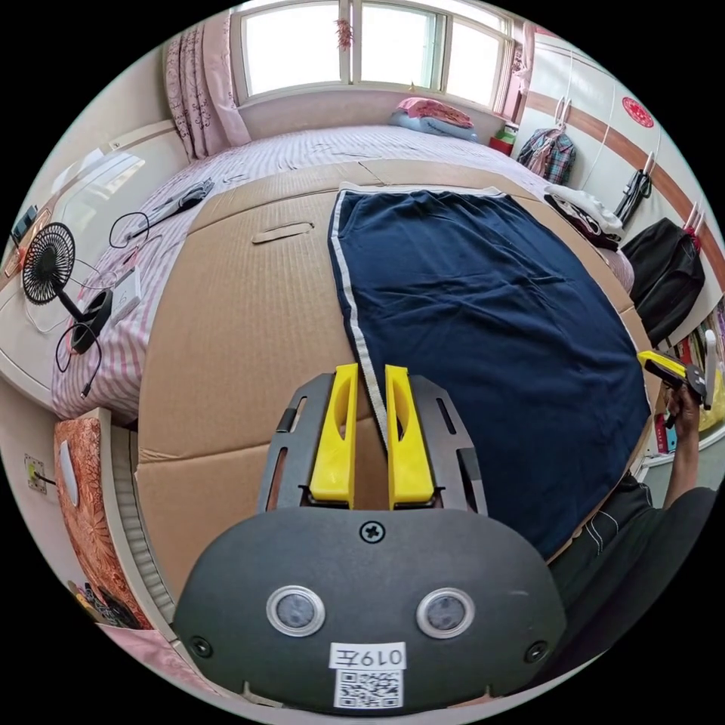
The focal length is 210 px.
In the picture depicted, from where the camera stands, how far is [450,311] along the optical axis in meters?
0.247

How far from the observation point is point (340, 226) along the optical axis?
1.017 feet

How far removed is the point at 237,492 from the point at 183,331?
240 mm

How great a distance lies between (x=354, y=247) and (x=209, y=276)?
0.836ft

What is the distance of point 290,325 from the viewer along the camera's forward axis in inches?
9.67

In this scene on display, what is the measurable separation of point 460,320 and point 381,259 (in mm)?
141

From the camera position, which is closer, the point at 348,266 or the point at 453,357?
the point at 453,357

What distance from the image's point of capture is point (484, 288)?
0.869 ft

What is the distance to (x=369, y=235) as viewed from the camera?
307mm

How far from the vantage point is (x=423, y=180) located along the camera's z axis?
0.456m

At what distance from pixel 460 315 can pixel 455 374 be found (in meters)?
0.082

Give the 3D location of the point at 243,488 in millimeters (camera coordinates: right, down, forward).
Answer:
(-121, 119, 172)

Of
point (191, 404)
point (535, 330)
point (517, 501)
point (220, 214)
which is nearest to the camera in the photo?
point (517, 501)

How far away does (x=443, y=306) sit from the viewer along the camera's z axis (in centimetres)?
25.0

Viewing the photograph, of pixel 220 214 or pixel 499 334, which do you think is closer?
pixel 499 334

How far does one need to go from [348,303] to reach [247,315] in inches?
5.41

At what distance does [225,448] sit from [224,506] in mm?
62

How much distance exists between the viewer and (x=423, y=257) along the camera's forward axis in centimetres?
28.8

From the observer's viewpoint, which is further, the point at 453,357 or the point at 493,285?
the point at 493,285

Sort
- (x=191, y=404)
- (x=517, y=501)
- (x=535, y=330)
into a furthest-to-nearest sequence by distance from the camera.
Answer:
(x=535, y=330)
(x=191, y=404)
(x=517, y=501)

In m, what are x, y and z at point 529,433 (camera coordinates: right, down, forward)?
(0.184, 0.072, 0.191)

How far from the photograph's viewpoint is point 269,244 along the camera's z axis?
317 mm

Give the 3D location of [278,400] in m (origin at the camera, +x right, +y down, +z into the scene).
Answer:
(-0.090, 0.033, 0.209)
